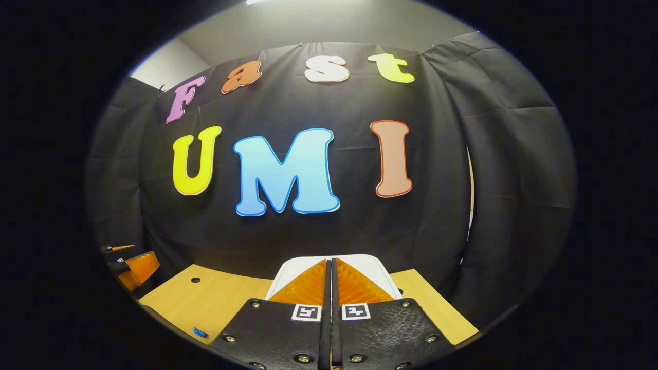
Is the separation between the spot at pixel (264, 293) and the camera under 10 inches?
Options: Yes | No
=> No
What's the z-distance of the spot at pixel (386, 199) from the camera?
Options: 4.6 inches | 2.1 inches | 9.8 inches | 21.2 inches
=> 21.2 inches
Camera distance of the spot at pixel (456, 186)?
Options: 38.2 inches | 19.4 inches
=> 19.4 inches
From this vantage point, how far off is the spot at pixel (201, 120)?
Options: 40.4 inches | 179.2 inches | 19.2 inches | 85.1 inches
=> 19.2 inches
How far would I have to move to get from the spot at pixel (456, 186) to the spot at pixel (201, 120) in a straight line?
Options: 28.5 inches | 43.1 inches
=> 43.1 inches
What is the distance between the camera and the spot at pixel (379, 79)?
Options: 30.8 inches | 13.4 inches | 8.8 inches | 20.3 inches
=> 20.3 inches
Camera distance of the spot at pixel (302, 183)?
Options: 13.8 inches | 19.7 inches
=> 19.7 inches
